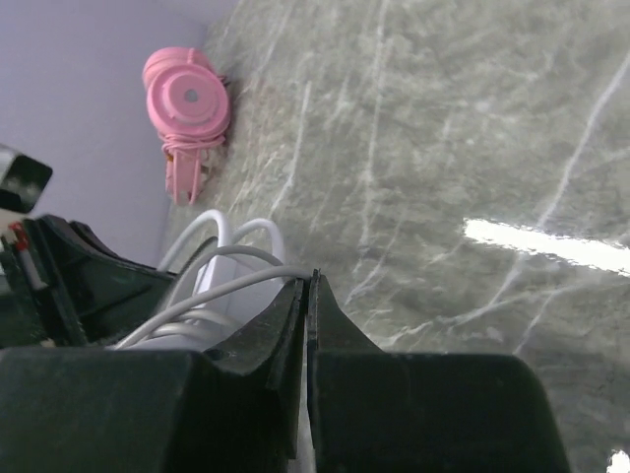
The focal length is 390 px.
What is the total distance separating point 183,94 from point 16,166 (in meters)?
0.25

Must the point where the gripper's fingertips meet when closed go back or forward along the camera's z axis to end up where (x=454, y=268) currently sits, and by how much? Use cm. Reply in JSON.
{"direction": "forward", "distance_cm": 5.5}

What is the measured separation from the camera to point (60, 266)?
0.873 ft

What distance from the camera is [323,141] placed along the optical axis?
1.085 feet

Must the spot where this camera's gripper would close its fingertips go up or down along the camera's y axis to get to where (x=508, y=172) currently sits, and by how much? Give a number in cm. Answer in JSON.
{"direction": "up", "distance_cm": 4.8}

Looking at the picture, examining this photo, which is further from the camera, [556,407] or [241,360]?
[556,407]

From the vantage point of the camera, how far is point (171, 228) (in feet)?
2.39

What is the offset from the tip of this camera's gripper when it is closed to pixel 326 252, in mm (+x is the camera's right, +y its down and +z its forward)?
(8, -4, 153)

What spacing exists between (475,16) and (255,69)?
0.33 metres

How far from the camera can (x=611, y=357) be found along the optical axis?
0.14 m

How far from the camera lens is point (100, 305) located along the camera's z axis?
0.27 m

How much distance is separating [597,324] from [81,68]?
0.80 meters

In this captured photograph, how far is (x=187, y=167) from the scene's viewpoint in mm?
518

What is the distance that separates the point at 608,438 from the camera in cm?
13.9

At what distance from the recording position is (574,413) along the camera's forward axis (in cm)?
14.9

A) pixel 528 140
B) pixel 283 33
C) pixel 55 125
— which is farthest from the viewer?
pixel 55 125

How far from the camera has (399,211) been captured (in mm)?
244

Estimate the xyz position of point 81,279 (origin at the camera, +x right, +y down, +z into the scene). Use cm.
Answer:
(-17.1, 3.2, 27.3)

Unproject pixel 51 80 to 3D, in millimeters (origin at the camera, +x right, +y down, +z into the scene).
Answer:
(-453, -258, 640)

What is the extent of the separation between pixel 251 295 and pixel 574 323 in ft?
0.44

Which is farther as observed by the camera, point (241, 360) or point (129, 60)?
point (129, 60)

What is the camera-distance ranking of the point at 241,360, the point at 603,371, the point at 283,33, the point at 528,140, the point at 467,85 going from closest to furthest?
1. the point at 241,360
2. the point at 603,371
3. the point at 528,140
4. the point at 467,85
5. the point at 283,33

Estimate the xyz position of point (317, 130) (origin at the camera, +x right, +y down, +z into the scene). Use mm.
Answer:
(-4, -92, 342)

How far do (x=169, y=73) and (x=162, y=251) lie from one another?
0.39 m

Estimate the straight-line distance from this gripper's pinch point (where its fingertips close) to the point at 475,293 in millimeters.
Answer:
92

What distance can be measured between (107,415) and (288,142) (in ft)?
1.21

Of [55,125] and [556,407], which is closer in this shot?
[556,407]
